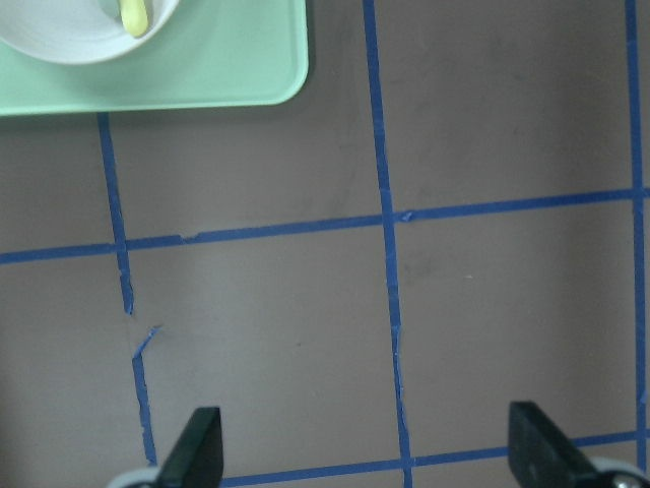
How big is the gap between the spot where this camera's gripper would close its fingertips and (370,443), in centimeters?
33.0

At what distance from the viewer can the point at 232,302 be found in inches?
17.24

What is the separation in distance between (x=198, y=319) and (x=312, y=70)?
0.249 m

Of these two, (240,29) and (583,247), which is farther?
(583,247)

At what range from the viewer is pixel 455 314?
449 mm

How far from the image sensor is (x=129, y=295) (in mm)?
433

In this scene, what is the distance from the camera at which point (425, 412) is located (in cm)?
45.9

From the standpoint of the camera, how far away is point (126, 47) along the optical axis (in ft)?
1.330

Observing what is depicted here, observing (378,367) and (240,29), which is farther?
(378,367)

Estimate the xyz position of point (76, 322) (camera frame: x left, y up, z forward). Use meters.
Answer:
(0.230, -0.071, 0.433)

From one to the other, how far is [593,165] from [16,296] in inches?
21.46

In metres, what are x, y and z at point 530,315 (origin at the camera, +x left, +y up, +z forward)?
(-0.196, -0.067, 0.453)

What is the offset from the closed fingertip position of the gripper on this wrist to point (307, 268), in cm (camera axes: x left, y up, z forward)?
(3.0, 3.6, 27.7)

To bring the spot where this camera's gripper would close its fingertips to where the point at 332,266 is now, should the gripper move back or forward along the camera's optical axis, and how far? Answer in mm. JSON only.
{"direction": "forward", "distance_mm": 278}

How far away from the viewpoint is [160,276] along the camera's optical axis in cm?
43.2

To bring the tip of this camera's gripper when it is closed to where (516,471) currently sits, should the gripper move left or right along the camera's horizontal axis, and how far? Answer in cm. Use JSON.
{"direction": "right", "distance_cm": 4.5}

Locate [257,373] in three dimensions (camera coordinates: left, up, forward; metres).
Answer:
(0.065, -0.121, 0.447)

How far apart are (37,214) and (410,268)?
0.342m

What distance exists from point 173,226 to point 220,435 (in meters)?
0.309

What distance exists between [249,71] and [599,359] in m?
0.430

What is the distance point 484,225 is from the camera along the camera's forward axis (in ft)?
1.445

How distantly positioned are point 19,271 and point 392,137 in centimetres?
35.9

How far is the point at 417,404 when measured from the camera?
1.502 feet

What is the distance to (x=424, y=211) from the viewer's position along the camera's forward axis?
437 millimetres
